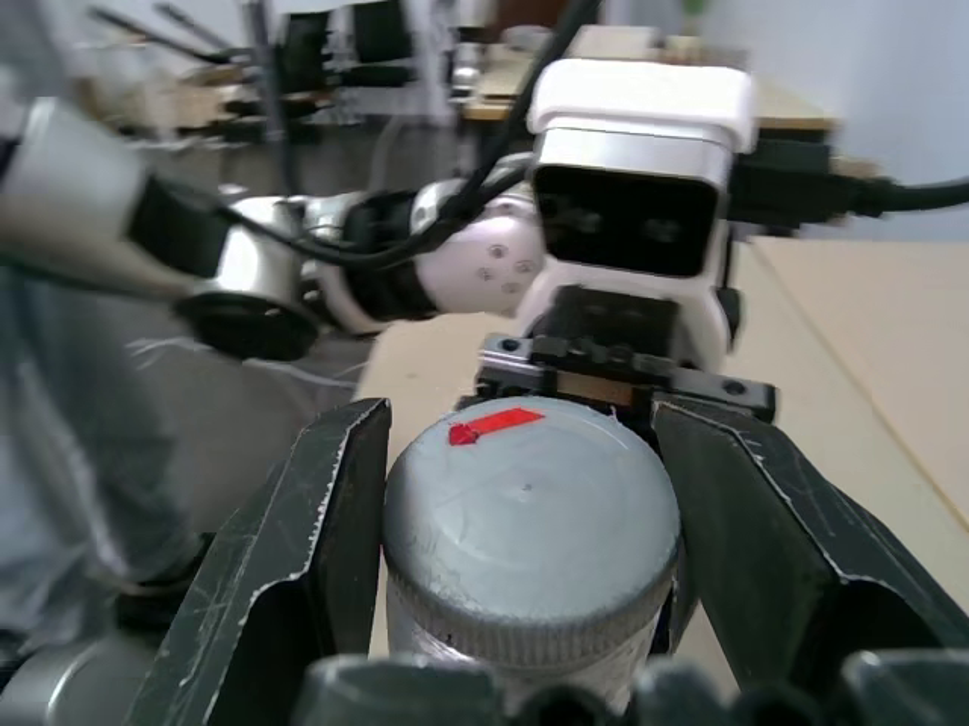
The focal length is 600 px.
Wider than 1 inch? I mean the ridged lid.
yes
